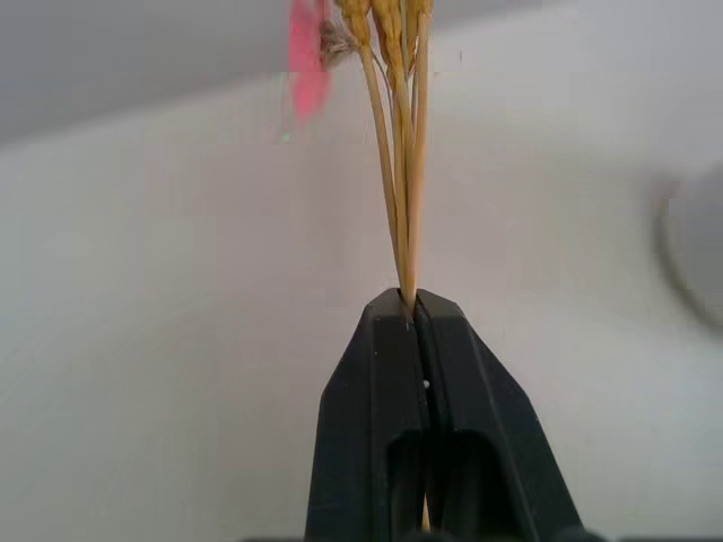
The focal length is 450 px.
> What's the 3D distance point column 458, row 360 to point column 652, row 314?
approximately 15.1 centimeters
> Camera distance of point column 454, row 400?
approximately 6.4 centimeters
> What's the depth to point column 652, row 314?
approximately 18.0 centimeters
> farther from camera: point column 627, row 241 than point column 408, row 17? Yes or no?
yes
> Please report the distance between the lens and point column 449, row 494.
approximately 6.4 centimeters
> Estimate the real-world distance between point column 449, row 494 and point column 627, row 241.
approximately 16.8 centimeters
